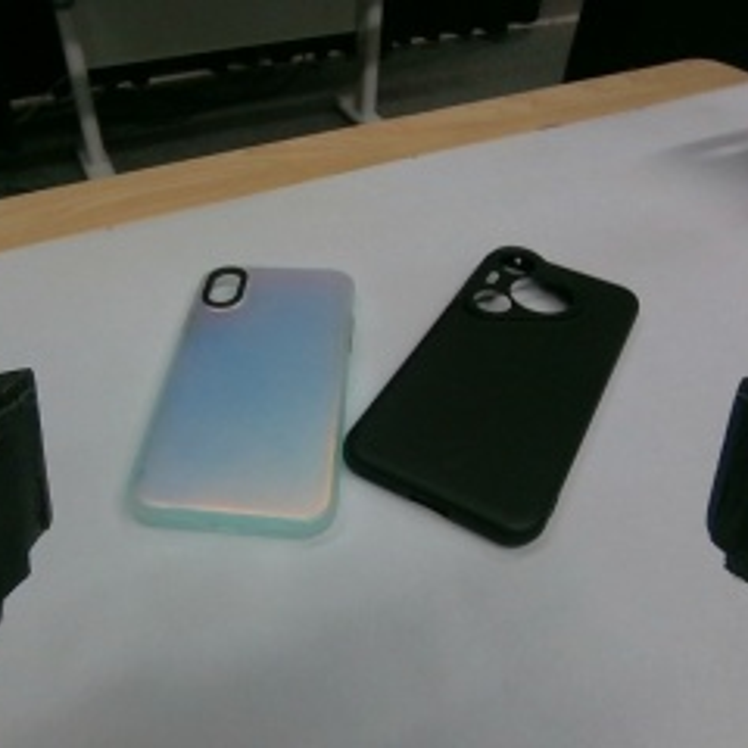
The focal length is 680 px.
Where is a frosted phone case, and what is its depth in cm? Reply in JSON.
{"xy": [238, 450], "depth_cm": 25.1}
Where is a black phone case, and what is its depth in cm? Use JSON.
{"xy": [469, 431], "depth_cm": 25.8}
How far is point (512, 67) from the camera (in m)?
2.273
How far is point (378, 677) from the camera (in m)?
0.201
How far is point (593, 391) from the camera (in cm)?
27.6
